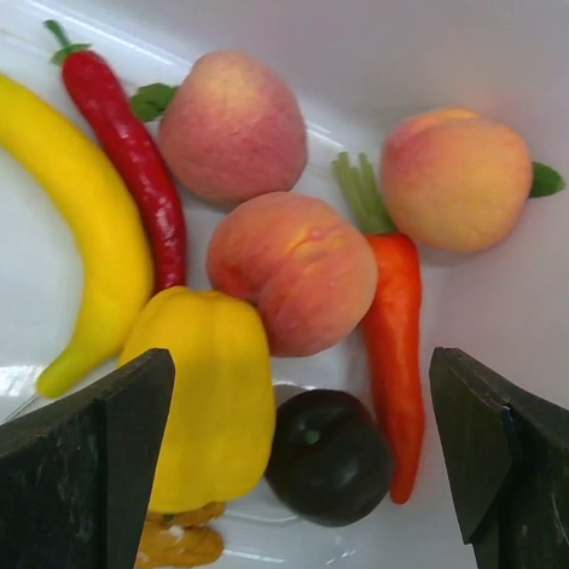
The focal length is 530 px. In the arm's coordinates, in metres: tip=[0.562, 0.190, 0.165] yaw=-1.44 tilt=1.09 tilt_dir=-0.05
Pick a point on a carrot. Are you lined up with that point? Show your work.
Carrot: pixel (392, 317)
Spot straight below the gripper: (252, 369)
Offset right in the picture: about 0.080 m
Offset up in the picture: about 0.028 m
Picture right, in the arm's axes = (cos(yaw), sin(yaw)) = (cos(-1.44), sin(-1.44)) = (0.130, -0.991)
Picture up, in the arm's axes = (-sin(yaw), cos(yaw)) = (0.991, 0.130)
Move = offset right * picture right + offset up * picture up = 0.080 * (0.130, -0.991) + 0.028 * (0.991, 0.130) = (0.038, -0.076) m
Goal = tip + move = (0.562, 0.190) + (0.038, -0.076) = (0.600, 0.114) m
Length of the move = sqrt(0.038^2 + (-0.076)^2) = 0.085 m
Lined up (within 0.02 m)? 0.085 >= 0.02, so no
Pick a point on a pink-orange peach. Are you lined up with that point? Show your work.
Pink-orange peach: pixel (456, 163)
Spot straight below the gripper: (252, 369)
Offset right in the picture: about 0.090 m
Offset up in the picture: about 0.093 m
Picture right, in the arm's axes = (cos(yaw), sin(yaw)) = (cos(-1.44), sin(-1.44)) = (0.130, -0.991)
Picture up, in the arm's axes = (-sin(yaw), cos(yaw)) = (0.991, 0.130)
Move = offset right * picture right + offset up * picture up = 0.090 * (0.130, -0.991) + 0.093 * (0.991, 0.130) = (0.104, -0.077) m
Goal = tip + move = (0.562, 0.190) + (0.104, -0.077) = (0.666, 0.113) m
Length of the move = sqrt(0.104^2 + (-0.077)^2) = 0.129 m
Lined up (within 0.02 m)? 0.129 >= 0.02, so no
